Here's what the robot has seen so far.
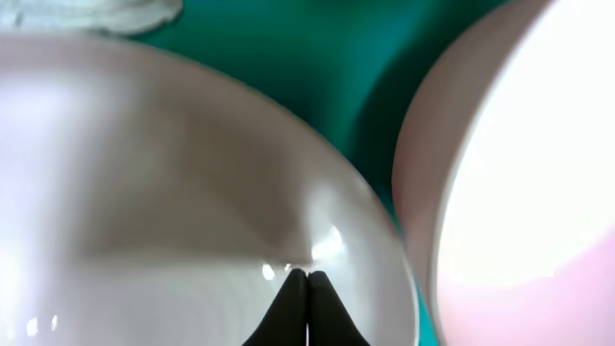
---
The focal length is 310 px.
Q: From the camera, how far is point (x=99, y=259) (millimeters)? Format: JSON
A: {"value_mm": 108}
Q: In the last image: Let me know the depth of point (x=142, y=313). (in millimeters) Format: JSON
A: {"value_mm": 115}
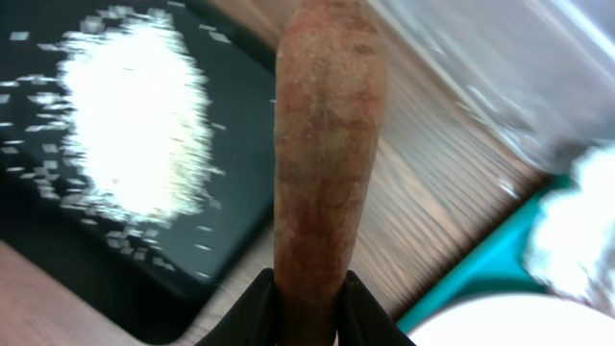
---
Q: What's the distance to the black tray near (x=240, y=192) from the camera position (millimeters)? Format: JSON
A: {"value_mm": 210}
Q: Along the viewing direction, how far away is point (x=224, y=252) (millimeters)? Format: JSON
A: {"value_mm": 217}
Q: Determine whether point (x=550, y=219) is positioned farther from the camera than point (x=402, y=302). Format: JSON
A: {"value": false}
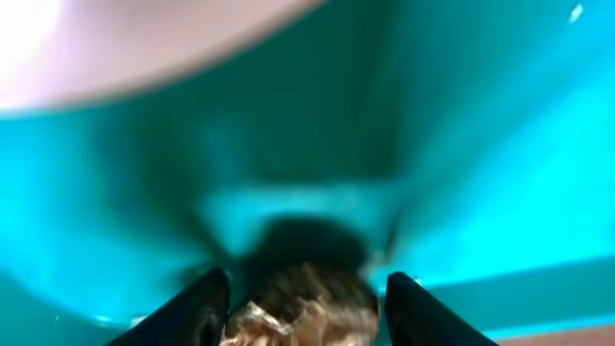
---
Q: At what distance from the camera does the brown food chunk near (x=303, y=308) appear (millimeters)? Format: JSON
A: {"value_mm": 88}
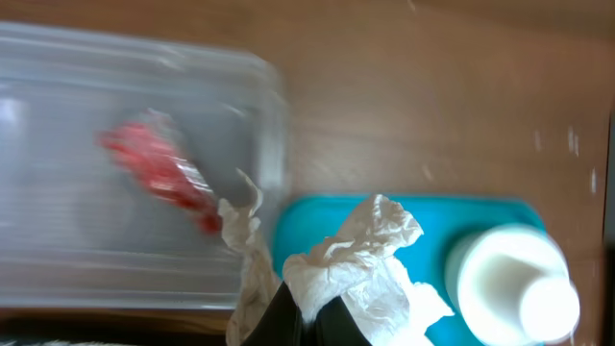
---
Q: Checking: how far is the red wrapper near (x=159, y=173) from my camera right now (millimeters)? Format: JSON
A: {"value_mm": 297}
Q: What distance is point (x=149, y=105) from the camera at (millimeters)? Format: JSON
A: {"value_mm": 308}
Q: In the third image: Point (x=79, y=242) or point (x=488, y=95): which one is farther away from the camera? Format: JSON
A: {"value": "point (x=79, y=242)"}
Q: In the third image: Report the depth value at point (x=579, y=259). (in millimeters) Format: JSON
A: {"value_mm": 102}
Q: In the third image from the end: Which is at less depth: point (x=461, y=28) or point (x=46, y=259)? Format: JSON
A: {"value": "point (x=461, y=28)"}
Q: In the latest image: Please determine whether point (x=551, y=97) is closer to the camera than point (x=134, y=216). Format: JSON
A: {"value": false}
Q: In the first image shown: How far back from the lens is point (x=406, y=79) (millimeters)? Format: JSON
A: {"value_mm": 95}
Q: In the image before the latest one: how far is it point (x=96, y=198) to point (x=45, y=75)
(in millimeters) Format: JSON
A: {"value_mm": 34}
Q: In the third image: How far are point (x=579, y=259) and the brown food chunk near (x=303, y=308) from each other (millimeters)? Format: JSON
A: {"value_mm": 93}
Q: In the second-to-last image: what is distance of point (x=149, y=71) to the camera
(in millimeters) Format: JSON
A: {"value_mm": 64}
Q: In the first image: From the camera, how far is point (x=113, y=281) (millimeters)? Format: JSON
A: {"value_mm": 111}
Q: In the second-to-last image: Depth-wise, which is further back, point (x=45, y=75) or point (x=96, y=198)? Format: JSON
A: {"value": "point (x=96, y=198)"}
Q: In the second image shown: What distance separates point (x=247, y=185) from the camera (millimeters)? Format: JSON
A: {"value_mm": 209}
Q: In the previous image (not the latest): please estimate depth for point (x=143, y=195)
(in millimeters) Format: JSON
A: {"value_mm": 83}
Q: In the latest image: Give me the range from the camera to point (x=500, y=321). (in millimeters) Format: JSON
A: {"value_mm": 291}
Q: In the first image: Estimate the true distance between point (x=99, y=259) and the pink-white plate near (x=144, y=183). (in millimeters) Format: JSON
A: {"value_mm": 36}
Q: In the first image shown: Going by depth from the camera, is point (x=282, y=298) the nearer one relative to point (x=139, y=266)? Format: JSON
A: {"value": true}
